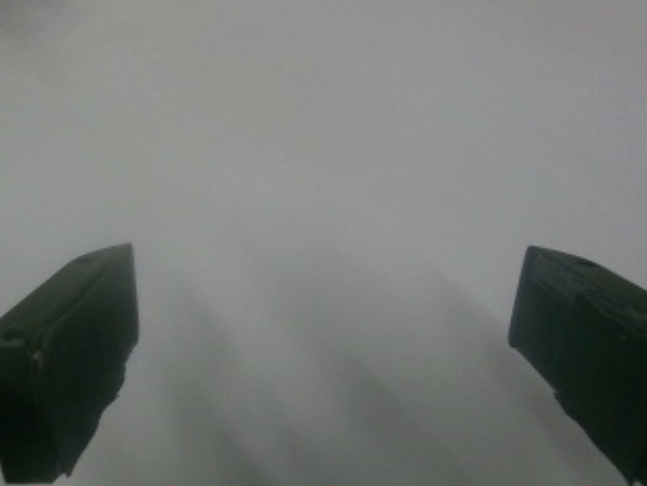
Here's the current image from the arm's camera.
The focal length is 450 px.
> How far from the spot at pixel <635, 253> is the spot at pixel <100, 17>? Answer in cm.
The segment joining the spot at pixel <100, 17> and the spot at pixel <635, 253> has a length of 28.2 cm.
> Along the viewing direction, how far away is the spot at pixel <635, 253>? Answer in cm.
By my estimate, the spot at pixel <635, 253> is 16.8 cm from the camera.
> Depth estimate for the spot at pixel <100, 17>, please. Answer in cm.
The picture puts the spot at pixel <100, 17> at a depth of 24.5 cm.
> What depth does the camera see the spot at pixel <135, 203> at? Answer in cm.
By my estimate, the spot at pixel <135, 203> is 16.6 cm from the camera.
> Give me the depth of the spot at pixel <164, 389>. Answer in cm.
The z-distance from the camera to the spot at pixel <164, 389> is 12.5 cm.
